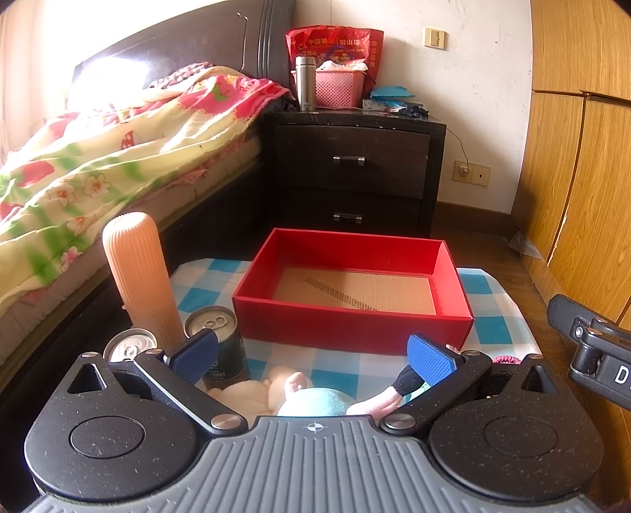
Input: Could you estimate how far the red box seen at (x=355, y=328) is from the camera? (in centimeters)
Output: 33.4 cm
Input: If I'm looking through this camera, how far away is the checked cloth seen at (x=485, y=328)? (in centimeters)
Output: 37.4 cm
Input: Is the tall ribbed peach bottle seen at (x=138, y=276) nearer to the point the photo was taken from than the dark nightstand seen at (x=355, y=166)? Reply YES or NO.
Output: YES
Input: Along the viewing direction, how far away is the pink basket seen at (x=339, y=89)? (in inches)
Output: 34.4 in
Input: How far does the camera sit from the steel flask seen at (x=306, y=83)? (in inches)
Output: 31.8 in
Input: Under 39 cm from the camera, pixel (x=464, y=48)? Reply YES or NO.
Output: NO
